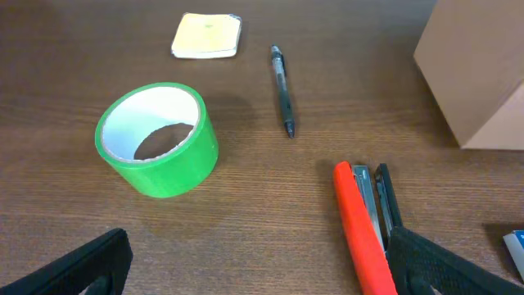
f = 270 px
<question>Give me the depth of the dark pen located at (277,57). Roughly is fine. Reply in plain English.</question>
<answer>In this image, the depth of the dark pen located at (277,57) is roughly 0.31 metres.</answer>
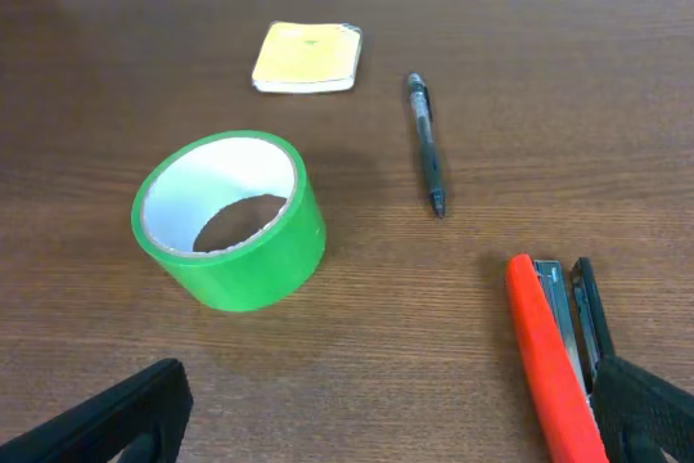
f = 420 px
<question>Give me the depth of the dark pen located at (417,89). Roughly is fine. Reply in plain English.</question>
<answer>In this image, the depth of the dark pen located at (417,89) is roughly 0.32 metres.</answer>
